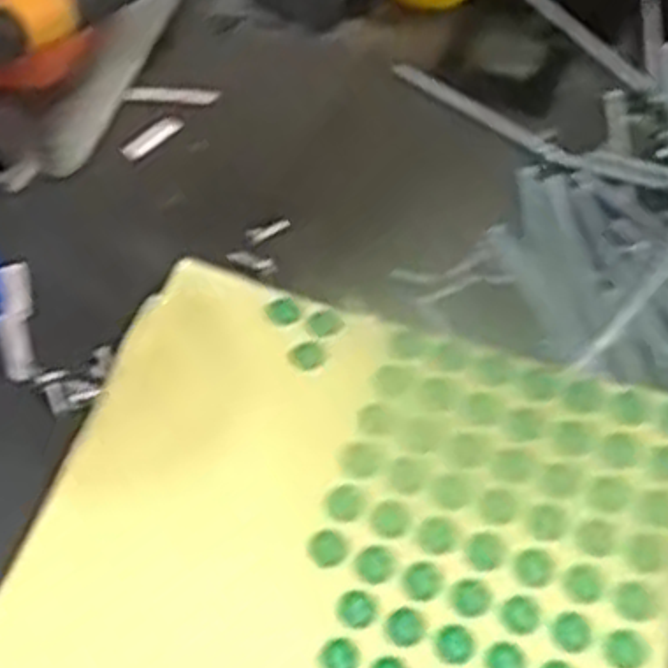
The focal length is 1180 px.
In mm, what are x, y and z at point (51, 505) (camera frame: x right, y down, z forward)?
(-72, 43, 301)

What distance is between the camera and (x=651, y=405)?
1.010 ft

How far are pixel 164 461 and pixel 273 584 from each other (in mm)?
44

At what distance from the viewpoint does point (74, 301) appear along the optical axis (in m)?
0.35

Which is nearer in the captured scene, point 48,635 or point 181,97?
point 48,635

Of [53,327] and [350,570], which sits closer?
[350,570]

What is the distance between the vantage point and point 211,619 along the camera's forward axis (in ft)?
0.94

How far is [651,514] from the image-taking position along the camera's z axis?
0.970 feet

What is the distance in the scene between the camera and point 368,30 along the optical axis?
416 mm

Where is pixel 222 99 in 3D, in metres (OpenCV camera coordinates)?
(-0.038, -0.079, 0.393)

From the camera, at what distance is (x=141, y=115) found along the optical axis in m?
0.39

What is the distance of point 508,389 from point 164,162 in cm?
13.9

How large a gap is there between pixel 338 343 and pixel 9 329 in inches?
3.73

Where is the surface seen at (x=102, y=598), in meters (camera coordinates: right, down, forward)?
(-0.056, 0.064, 0.290)

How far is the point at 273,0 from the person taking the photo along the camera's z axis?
42.0cm

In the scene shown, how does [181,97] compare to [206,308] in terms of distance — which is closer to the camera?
[206,308]

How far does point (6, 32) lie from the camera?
0.26 meters

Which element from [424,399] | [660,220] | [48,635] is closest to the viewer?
[48,635]

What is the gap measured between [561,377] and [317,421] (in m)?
0.07

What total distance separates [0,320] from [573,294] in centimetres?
16.6

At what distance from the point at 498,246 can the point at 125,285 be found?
0.11 m

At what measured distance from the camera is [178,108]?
1.276 feet

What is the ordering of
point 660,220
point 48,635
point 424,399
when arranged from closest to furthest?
point 48,635
point 424,399
point 660,220
